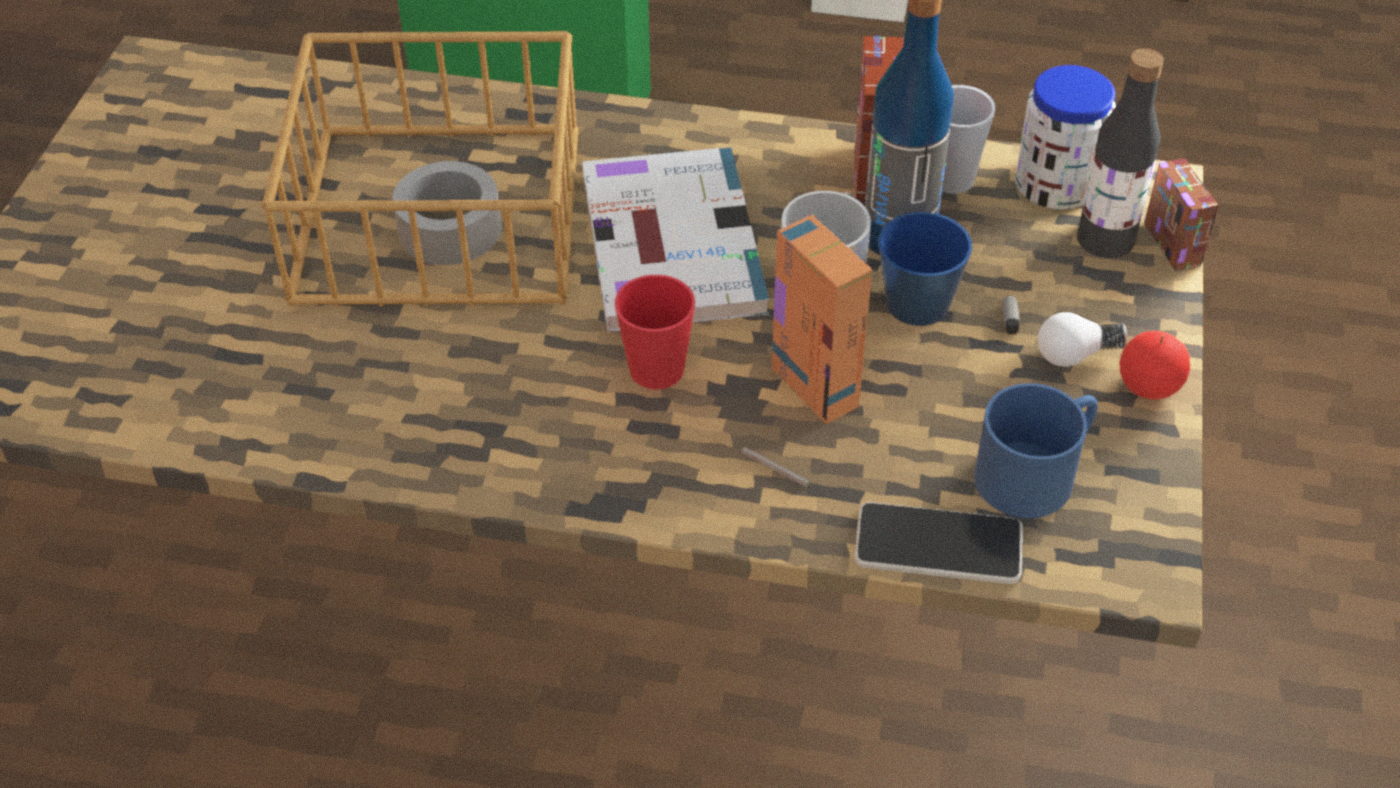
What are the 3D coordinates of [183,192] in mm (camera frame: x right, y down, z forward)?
(-555, -216, 1866)

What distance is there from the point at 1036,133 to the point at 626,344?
1.618 ft

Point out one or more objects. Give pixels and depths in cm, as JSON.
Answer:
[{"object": "plug", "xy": [1011, 315], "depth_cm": 171.5}, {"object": "bottle", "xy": [910, 126], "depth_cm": 166.3}]

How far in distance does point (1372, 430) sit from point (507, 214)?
5.282 feet

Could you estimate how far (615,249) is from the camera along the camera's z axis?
177.3cm

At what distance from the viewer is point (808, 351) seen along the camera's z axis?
5.268 ft

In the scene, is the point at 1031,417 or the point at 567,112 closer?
the point at 1031,417

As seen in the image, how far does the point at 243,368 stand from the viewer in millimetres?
1691

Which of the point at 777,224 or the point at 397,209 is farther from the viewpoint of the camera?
the point at 777,224

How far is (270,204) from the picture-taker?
164.9 centimetres

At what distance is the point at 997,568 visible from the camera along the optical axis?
1516 millimetres

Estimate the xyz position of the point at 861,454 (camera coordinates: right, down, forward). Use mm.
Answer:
(150, 56, 1615)

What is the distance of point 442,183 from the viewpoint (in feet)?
5.991

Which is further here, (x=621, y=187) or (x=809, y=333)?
(x=621, y=187)

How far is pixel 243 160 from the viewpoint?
6.237 ft

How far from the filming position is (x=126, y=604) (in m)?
2.467

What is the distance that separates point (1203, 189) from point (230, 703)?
4.725 ft

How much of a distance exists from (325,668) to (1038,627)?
0.993 m
